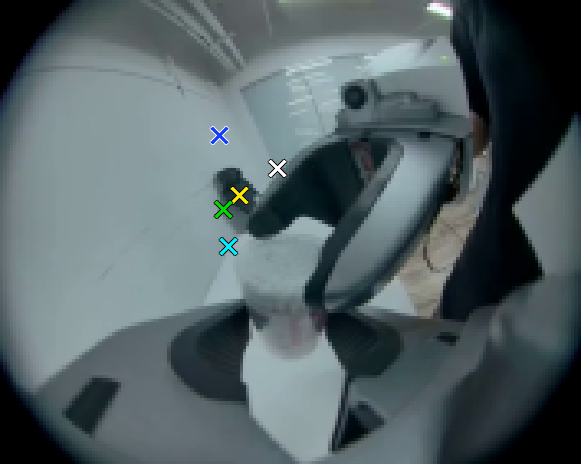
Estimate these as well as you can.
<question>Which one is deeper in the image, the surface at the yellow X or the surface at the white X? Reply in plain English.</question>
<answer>The farther one is the surface at the white X.</answer>
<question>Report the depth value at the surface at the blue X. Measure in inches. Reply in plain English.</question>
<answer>The depth is 51.4 inches.</answer>
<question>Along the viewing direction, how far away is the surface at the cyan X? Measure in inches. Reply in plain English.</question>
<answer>The camera is 40.7 inches from the surface at the cyan X.</answer>
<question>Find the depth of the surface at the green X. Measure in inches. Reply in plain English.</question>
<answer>42.8 inches.</answer>
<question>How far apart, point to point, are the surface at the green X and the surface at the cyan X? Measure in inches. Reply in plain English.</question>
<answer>It's about 13.1 inches.</answer>
